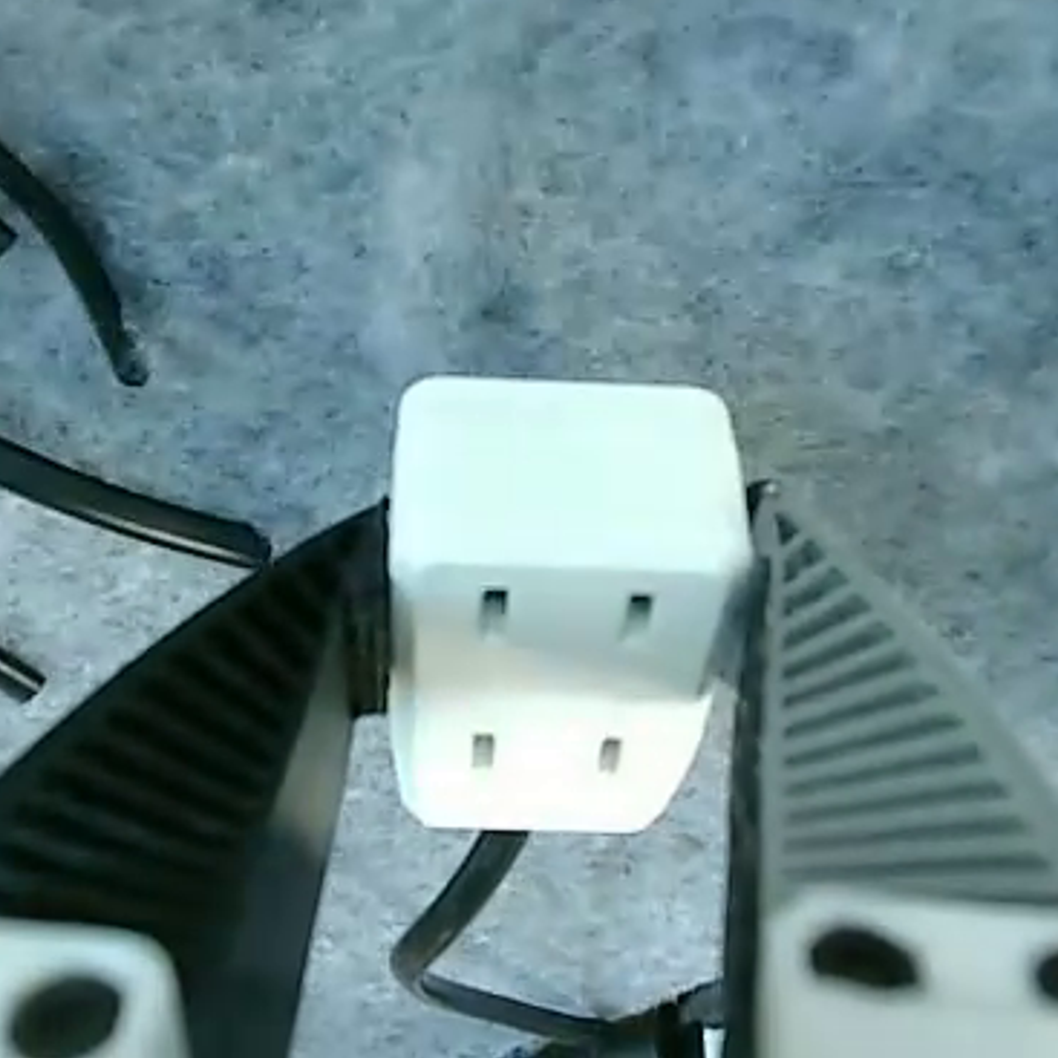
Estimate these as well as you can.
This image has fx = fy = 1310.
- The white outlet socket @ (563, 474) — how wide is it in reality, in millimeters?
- Approximately 31 mm.
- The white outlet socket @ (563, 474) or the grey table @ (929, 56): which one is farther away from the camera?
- The grey table.
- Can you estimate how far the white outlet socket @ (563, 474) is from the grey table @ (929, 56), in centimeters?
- Approximately 6.8 cm.
